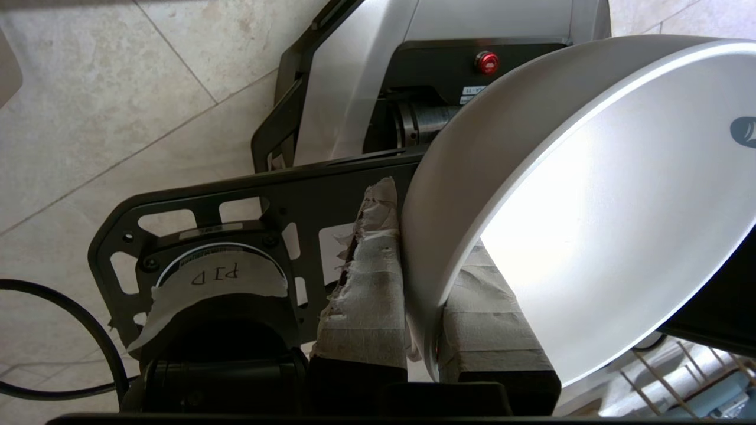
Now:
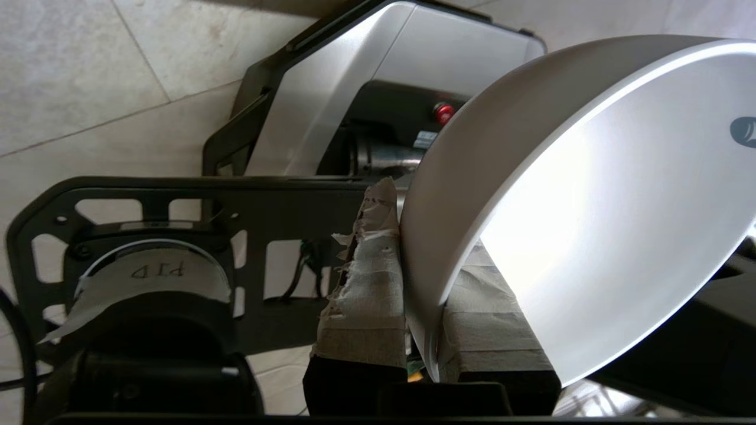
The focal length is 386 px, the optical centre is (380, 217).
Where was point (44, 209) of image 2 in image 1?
[113, 230]
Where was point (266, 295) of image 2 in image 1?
[325, 281]
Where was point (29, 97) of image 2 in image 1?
[100, 123]
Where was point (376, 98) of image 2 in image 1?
[411, 61]
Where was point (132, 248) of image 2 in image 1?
[191, 255]
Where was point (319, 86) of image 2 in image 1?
[351, 59]
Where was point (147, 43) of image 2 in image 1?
[186, 51]
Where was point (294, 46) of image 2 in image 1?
[319, 23]
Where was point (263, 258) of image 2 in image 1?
[316, 246]
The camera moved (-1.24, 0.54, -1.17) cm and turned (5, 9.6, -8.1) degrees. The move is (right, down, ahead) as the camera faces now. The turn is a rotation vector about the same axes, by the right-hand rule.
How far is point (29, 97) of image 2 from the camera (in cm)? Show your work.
In image 1: (100, 123)
Lens distortion: small
Corrected for the turn = (100, 123) rotated by (-5, -9.6, 8.1) degrees = (12, 99)
Parallax in x = 12 − 29 = -17 px
Pixels from centre = 12 − 380 = -368 px
Depth = (focal length × move right − pixels from centre × move ahead) ÷ parallax = (386 × (-1.24) − (-368) × (-1.17)) ÷ (-17) = (-478.64 − 430.56) ÷ (-17) = -909.2 ÷ (-17) = 53.5 cm
